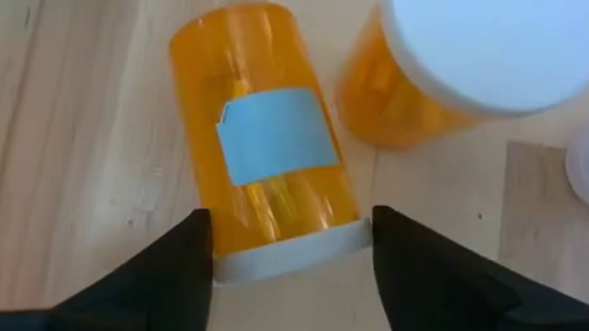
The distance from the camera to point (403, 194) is 14.7 centimetres.
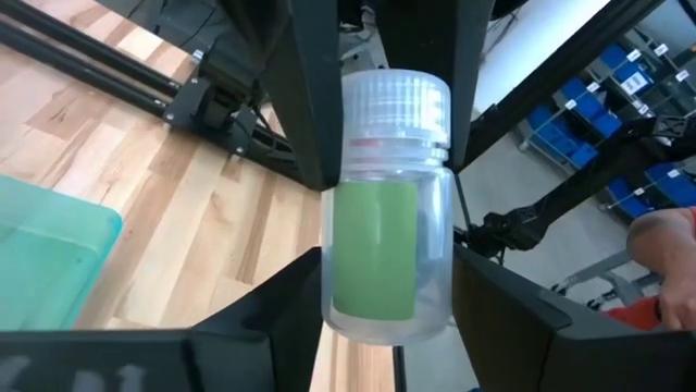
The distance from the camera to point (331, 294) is 8.9 centimetres.
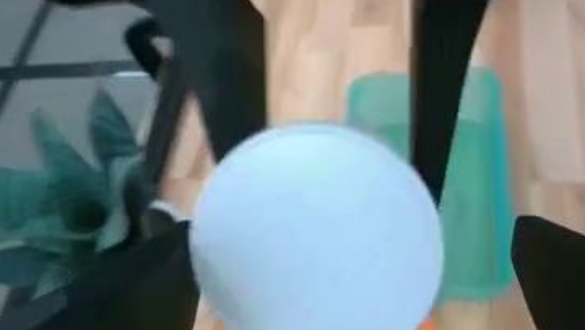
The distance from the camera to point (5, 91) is 210.7 centimetres.
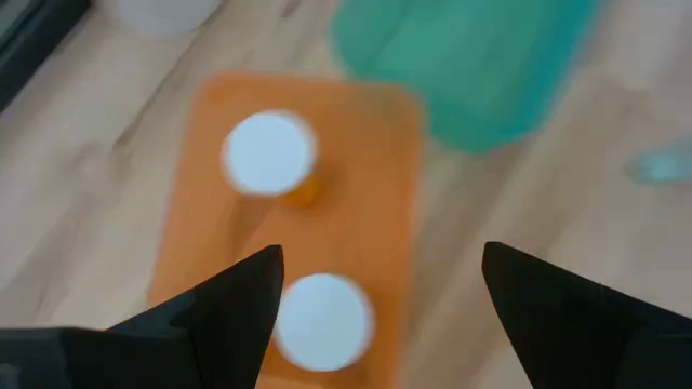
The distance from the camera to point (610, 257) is 22.7 centimetres.
